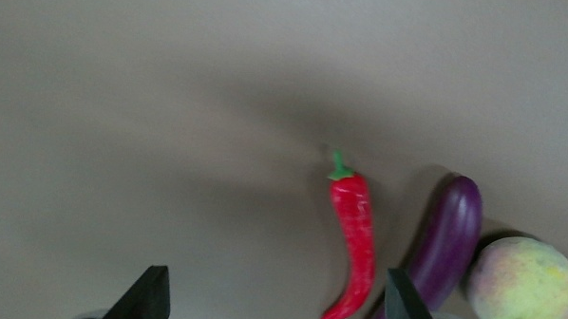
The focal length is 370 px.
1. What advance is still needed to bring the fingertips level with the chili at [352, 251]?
0.137 metres
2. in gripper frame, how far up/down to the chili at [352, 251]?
0.045 metres down
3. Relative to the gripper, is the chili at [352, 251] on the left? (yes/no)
no
